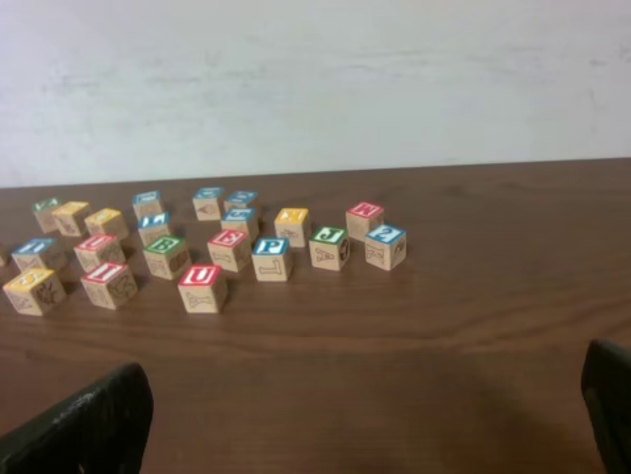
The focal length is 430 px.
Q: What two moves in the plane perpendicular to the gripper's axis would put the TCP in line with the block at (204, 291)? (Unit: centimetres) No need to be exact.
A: Move 13 centimetres to the left and 12 centimetres down.
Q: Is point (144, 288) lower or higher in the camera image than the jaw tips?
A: Point (144, 288) is higher in the camera image.
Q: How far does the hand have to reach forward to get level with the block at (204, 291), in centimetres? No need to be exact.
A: Around 24 centimetres forward.
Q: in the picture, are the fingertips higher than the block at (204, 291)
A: No.
